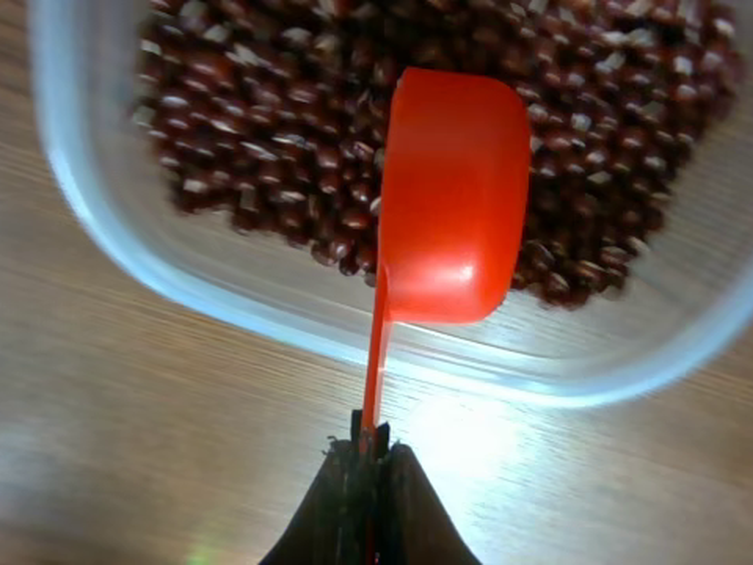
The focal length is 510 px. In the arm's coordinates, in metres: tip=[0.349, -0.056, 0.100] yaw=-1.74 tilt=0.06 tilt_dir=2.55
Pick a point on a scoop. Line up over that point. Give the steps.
Scoop: pixel (458, 132)
Spot straight below the gripper: (389, 238)
Gap right in the image ≈ 0.015 m
Gap up in the image ≈ 0.054 m
Image right, in the arm's axes = (cos(yaw), sin(yaw)) = (cos(-1.74), sin(-1.74)) = (-0.168, -0.986)
Image up, in the arm's axes = (-sin(yaw), cos(yaw)) = (0.986, -0.168)
Move = gap right · image right + gap up · image up = 0.015 · (-0.168, -0.986) + 0.054 · (0.986, -0.168) = (0.051, -0.024) m
New position = tip + move = (0.349, -0.056) + (0.051, -0.024) = (0.400, -0.080) m
Distance to move = √(0.051² + (-0.024)²) = 0.056 m
Lined up already (within 0.02 m)? 0.056 ≥ 0.02, so no
